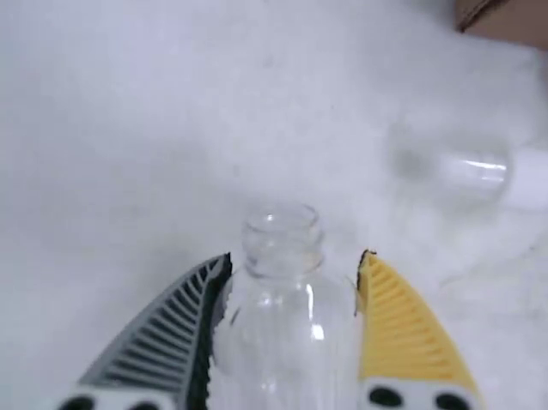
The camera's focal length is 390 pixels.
(1) Quick check: how far is point x=291, y=87 from point x=182, y=250?
A) 7.6 cm
B) 16.5 cm
C) 3.5 cm
D) 36.2 cm
Solution: A
(2) Estimate the real-world distance between point x=72, y=26 and point x=82, y=329.
A) 11.6 cm
B) 24.2 cm
Solution: A
(3) distance from camera to point x=182, y=250?
A) 15.0 cm
B) 21.6 cm
Solution: A
(4) Does point x=490, y=359 lie beyond 9 cm of the camera?
A) Yes
B) No
Solution: A
(5) Estimate the distance between the camera and point x=377, y=70.
A) 30.6 cm
B) 14.8 cm
Solution: B
